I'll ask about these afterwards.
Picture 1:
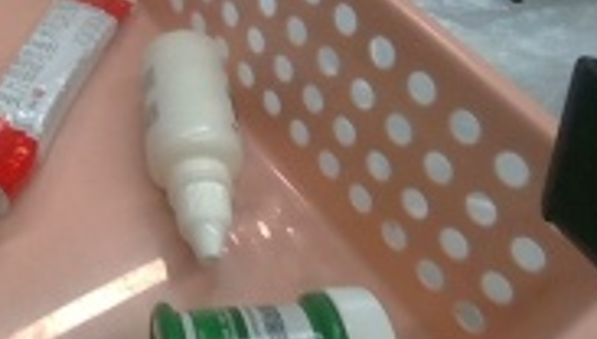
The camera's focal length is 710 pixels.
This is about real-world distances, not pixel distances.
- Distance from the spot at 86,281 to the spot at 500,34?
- about 21.2 centimeters
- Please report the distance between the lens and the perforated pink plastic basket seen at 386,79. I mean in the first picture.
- about 20.0 centimeters
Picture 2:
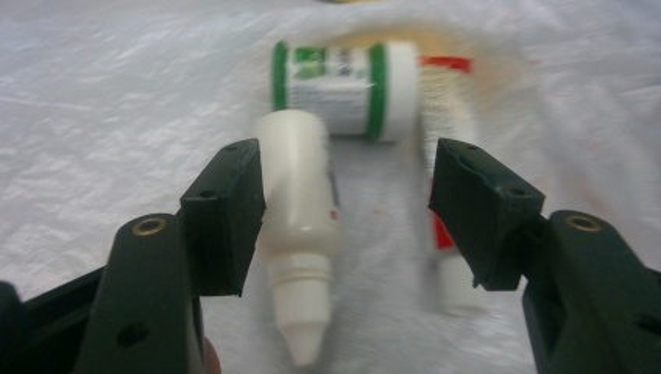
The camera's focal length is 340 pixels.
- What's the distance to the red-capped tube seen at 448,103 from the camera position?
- about 15.4 centimeters
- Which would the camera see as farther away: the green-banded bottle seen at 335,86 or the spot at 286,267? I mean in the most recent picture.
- the green-banded bottle seen at 335,86
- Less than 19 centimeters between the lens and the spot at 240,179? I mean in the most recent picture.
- yes
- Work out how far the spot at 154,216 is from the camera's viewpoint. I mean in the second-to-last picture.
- about 22.5 centimeters
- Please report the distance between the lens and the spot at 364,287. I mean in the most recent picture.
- about 11.7 centimeters
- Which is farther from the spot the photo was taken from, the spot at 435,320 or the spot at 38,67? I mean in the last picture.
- the spot at 38,67
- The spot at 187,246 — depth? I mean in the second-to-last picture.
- about 22.1 centimeters
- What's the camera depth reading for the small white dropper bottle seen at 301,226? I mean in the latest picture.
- about 10.2 centimeters
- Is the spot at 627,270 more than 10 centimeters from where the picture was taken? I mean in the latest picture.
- no
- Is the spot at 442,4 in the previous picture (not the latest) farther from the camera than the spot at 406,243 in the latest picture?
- yes
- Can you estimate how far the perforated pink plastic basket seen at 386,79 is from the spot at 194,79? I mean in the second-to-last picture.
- about 6.2 centimeters
